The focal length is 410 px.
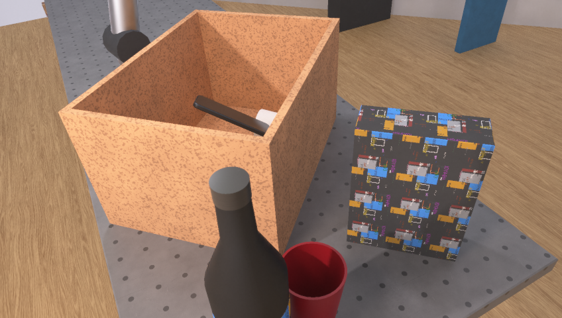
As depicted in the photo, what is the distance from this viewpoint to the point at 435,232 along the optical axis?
0.56 m

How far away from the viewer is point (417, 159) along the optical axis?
1.633ft

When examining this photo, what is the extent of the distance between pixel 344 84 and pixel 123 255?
8.014ft

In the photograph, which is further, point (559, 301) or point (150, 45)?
point (559, 301)

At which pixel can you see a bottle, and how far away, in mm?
[243, 256], 328 mm

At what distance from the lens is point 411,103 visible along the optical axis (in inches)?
103.62

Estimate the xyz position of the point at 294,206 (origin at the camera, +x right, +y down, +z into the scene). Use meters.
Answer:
(0.021, 0.074, 0.640)

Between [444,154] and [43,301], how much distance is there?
1.73 m

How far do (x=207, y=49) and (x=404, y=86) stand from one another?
2.20 m

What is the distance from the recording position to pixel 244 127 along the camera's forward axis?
704 millimetres

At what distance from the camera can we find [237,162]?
0.50 meters

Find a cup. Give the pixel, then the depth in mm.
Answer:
(315, 279), 529 mm

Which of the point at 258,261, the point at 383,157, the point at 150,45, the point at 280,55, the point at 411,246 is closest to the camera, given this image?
the point at 258,261

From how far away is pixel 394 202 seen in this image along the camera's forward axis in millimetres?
551

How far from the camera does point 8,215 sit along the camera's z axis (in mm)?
2028

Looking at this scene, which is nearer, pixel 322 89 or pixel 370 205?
pixel 370 205

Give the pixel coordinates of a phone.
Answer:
[230,115]

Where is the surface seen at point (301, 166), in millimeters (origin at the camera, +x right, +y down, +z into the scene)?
(33, 12, 646)

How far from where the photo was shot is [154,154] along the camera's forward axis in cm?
53.8

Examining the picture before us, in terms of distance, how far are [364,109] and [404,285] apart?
249mm

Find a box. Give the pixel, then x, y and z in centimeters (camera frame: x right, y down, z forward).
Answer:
[416, 179], at (17.1, 2.6, 51.6)
